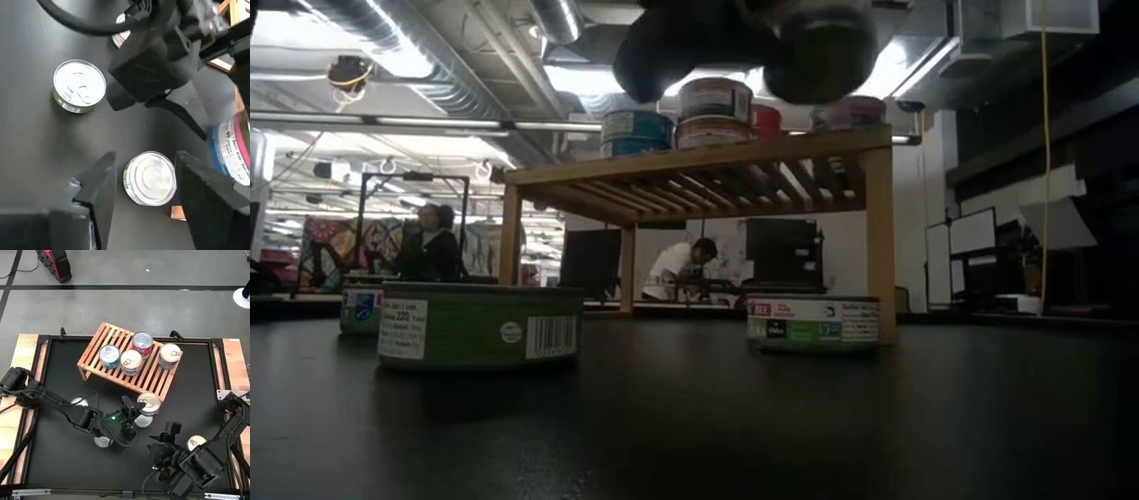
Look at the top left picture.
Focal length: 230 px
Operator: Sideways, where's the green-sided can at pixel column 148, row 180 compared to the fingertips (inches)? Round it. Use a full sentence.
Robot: The arm's lateral step to align the jaws with the green-sided can at pixel column 148, row 180 is 1in right.
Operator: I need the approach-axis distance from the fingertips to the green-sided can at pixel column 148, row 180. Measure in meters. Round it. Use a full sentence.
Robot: For the fingertips to be even with the green-sided can at pixel column 148, row 180, the arm must advance 0.20m.
